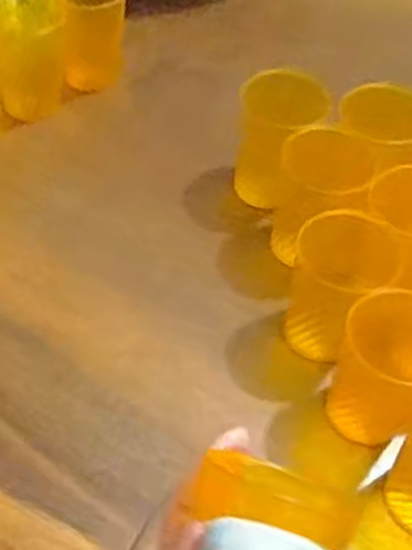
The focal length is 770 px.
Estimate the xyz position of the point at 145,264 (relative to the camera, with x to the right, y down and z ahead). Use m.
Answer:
(-0.048, -0.008, 0.600)

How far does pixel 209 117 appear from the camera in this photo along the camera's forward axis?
705 millimetres

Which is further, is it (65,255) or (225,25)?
(225,25)

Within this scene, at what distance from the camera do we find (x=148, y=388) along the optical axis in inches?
20.24

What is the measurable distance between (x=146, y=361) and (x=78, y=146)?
0.23m

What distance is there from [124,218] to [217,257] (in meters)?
0.09

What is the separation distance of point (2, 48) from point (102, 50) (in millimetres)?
90

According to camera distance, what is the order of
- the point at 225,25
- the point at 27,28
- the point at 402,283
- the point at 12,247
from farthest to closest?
the point at 225,25 > the point at 27,28 > the point at 12,247 > the point at 402,283

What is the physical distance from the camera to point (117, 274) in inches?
23.30

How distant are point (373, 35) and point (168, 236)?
0.40 m

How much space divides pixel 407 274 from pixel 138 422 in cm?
18.9

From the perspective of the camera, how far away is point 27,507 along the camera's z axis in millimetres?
461

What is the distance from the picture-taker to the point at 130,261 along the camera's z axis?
60.1 centimetres

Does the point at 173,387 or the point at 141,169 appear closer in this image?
the point at 173,387

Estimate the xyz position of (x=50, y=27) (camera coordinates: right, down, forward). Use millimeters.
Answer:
(-136, -217, 661)

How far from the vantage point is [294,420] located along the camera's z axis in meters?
0.52

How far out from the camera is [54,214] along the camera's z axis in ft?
2.03

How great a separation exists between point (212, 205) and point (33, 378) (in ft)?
0.71

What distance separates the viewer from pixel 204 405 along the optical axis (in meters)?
0.51

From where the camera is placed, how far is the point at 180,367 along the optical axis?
532mm

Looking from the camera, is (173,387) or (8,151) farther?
(8,151)

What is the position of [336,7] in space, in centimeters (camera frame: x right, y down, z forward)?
(14.0, -29.1, 86.0)

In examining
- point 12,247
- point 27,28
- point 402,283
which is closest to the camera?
point 402,283
